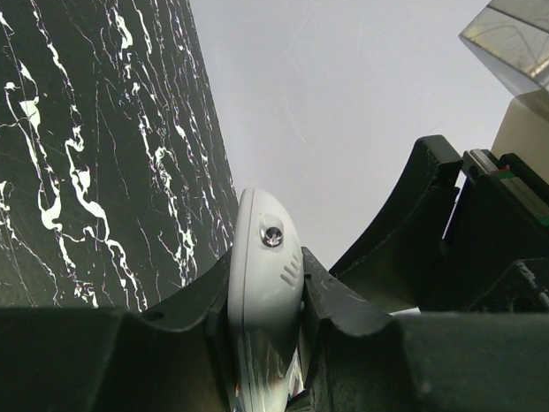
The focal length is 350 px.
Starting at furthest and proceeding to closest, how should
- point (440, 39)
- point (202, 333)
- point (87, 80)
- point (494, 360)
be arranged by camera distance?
point (440, 39), point (87, 80), point (202, 333), point (494, 360)

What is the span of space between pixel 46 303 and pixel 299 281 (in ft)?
0.705

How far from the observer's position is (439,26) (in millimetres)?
621

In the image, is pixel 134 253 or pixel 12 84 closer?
pixel 12 84

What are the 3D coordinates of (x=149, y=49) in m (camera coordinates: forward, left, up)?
(0.436, 0.159, 0.200)

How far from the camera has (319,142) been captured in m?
0.702

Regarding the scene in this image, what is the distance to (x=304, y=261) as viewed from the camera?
12.0cm

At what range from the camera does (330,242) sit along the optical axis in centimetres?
75.0

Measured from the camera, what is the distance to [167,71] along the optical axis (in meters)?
0.474

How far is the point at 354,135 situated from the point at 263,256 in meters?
0.637

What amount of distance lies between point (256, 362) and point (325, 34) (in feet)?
2.225

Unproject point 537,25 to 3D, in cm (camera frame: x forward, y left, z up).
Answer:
(8.8, -6.7, 4.6)

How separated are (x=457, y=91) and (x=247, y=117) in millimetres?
404

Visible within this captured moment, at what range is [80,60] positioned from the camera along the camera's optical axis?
305mm

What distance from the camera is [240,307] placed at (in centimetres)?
8.4

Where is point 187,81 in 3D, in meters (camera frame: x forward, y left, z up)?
(0.542, 0.136, 0.195)

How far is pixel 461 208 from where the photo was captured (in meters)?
0.143

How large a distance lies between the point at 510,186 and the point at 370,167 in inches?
23.36

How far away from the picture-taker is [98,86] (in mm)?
323

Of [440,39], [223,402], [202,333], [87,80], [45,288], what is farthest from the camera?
[440,39]

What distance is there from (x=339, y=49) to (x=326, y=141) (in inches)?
6.83

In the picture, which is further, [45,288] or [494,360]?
[45,288]
